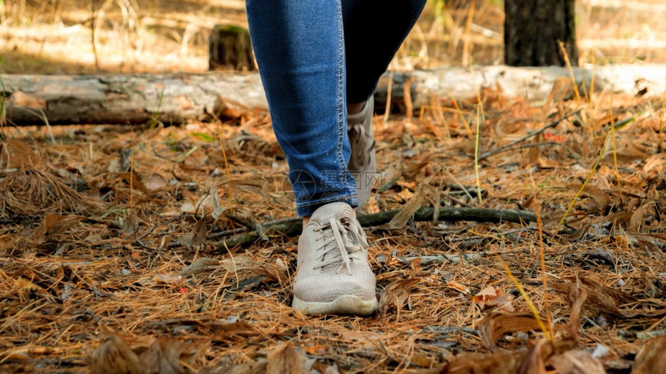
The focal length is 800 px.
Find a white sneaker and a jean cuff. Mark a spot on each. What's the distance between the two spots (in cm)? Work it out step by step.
White sneaker: pixel (334, 265), depth ≈ 90.4 cm
Jean cuff: pixel (318, 204), depth ≈ 95.5 cm
Difference in the image plane ≈ 7.1 cm
Depth difference = 95.5 − 90.4 = 5.1 cm
Distance = √(difference in the image plane² + depth difference²) = √(7.1² + 5.1²) = 8.7 cm
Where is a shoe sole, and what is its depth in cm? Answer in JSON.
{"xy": [338, 306], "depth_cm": 85.5}
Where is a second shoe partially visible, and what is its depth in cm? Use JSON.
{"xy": [362, 150], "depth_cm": 114.6}
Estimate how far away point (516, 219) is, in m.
1.097
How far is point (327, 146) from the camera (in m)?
0.912
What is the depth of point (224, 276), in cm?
93.5
